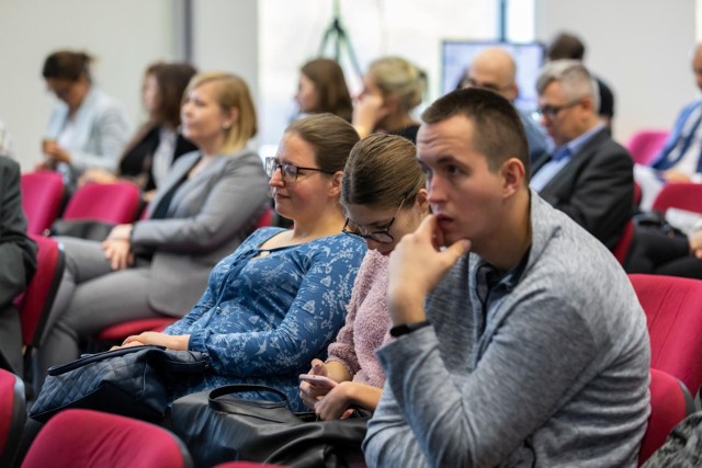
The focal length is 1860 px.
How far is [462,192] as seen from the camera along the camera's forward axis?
2.91m

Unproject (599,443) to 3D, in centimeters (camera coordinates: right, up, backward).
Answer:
(39, -33, -294)

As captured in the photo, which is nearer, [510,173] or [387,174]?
[510,173]

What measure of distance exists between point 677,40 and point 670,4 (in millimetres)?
266

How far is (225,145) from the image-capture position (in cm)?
715

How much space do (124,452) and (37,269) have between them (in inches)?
119

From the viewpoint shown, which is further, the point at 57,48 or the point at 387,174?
the point at 57,48

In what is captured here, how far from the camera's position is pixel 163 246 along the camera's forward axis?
6.89m

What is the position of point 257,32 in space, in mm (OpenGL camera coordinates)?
(-671, 1444, -13296)

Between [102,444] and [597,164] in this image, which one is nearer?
[102,444]

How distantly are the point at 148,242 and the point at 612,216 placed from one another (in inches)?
68.4

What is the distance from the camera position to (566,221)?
300 cm

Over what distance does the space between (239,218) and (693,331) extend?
119 inches

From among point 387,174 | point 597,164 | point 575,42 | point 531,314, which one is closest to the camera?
point 531,314

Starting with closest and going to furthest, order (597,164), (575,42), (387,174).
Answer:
(387,174) → (597,164) → (575,42)

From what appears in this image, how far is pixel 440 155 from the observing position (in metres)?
2.93

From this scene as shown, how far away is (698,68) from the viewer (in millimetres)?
8798

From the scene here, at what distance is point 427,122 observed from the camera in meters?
3.03

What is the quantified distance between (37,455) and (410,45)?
11.2 meters

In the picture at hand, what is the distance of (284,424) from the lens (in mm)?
3524

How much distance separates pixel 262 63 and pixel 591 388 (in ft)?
35.4

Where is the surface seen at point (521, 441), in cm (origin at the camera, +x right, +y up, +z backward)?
(26, -32, -284)

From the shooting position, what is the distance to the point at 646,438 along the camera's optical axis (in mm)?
3113
